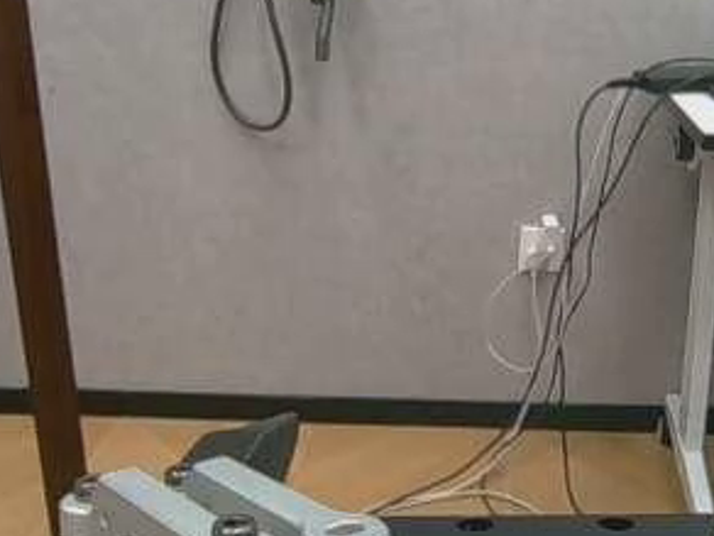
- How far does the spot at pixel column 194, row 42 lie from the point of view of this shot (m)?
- Around 1.778 m.
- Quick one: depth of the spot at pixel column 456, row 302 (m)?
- Approximately 1.890 m.
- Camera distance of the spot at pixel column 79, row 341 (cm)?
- Roughly 202.2 cm from the viewpoint.
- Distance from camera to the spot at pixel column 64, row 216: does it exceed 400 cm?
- no
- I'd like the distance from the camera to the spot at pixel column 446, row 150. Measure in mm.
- Its depth is about 1783 mm.
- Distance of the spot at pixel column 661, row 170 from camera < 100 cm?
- no
